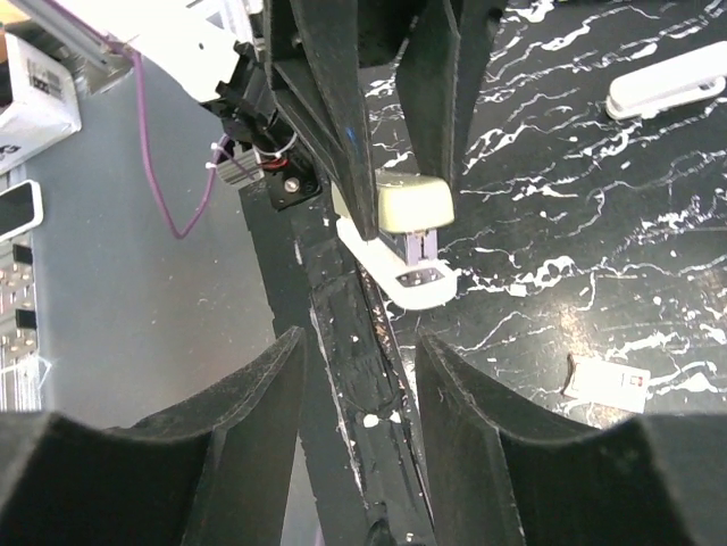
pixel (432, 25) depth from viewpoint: 6.3 in.
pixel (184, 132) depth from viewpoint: 25.8 in.
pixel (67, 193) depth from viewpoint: 27.8 in.
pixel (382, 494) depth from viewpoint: 18.3 in.
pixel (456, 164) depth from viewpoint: 7.0 in.
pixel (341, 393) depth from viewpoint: 19.8 in.
